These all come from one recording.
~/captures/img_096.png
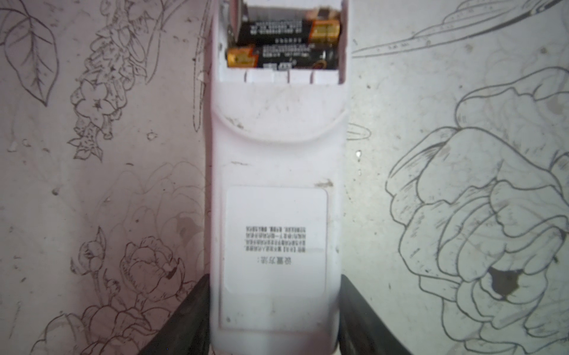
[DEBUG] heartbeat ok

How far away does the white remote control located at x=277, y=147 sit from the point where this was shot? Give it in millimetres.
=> Around 79 mm
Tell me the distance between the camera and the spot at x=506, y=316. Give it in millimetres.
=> Around 95 mm
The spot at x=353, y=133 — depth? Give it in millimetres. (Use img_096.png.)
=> Around 96 mm
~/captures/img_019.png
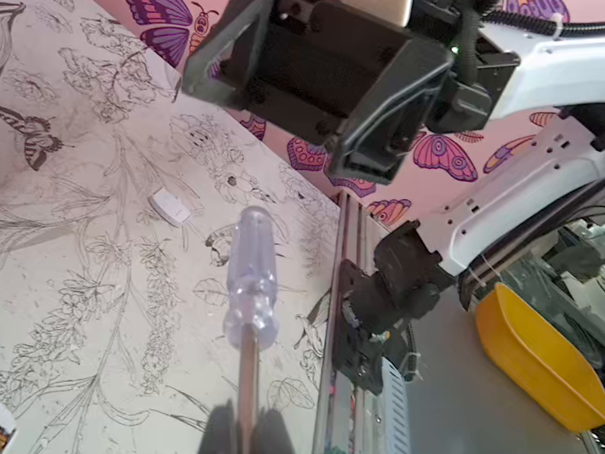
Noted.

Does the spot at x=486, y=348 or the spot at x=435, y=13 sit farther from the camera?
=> The spot at x=486, y=348
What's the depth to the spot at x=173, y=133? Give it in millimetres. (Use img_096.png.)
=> Around 97 mm
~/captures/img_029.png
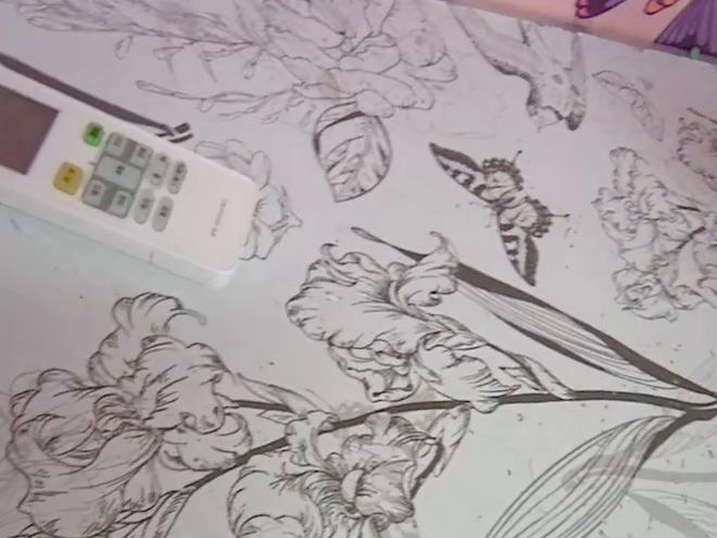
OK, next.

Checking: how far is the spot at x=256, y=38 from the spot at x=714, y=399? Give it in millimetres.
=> Around 329 mm
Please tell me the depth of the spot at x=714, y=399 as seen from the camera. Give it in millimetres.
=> Around 426 mm
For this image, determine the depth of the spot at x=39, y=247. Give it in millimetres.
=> Around 316 mm
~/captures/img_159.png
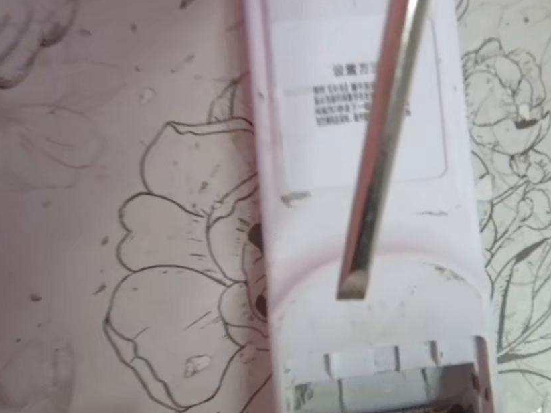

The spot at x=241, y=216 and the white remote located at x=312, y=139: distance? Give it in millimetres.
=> Around 31 mm
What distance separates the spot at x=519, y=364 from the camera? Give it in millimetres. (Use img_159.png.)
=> Around 114 mm
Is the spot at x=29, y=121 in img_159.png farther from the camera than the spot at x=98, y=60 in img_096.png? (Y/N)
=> Y
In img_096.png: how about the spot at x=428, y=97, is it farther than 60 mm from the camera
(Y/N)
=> Y
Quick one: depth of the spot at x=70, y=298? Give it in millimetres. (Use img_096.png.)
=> Around 100 mm
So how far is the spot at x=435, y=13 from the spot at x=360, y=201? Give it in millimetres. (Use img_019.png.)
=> Around 639 mm
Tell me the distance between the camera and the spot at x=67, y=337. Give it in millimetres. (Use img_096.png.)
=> Around 100 mm
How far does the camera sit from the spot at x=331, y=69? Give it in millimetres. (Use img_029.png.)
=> Around 444 mm
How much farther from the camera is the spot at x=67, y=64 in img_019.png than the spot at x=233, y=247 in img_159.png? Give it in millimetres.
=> 427 mm
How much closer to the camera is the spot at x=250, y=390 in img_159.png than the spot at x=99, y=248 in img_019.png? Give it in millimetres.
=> 300 mm
